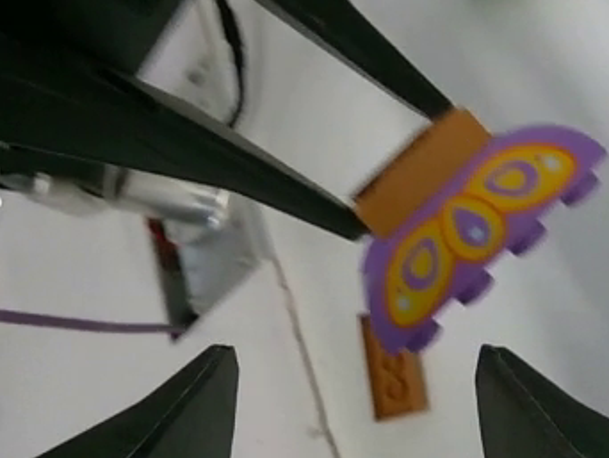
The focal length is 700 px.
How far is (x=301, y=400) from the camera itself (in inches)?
17.39

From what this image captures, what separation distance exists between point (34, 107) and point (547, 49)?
0.290m

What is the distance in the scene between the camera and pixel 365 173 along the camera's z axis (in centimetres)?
44.0

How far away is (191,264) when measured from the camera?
549 millimetres

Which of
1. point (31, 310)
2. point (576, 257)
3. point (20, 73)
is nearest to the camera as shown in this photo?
point (20, 73)

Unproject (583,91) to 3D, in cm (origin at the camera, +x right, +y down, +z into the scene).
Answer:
(13.7, -6.8, 33.7)

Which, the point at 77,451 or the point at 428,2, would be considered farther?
the point at 428,2

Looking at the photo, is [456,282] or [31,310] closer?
[456,282]

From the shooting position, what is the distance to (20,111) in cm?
13.8

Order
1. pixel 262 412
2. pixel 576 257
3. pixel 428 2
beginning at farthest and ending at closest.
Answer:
pixel 262 412 → pixel 428 2 → pixel 576 257

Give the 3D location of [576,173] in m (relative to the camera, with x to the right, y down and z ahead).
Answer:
(0.057, -0.012, 0.142)

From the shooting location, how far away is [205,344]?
526 millimetres

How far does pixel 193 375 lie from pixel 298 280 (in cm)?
34.5

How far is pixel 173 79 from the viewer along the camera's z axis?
620mm

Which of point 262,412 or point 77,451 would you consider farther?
point 262,412

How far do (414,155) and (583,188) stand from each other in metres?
0.037

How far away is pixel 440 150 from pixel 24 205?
77.0cm

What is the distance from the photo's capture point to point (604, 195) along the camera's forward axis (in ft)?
1.047

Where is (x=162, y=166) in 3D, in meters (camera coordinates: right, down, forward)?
(-0.030, -0.013, 0.155)

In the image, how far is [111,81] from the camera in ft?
0.488

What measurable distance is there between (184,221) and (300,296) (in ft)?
0.429

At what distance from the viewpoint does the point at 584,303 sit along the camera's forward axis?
1.040 feet

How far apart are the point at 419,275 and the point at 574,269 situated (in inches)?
8.16
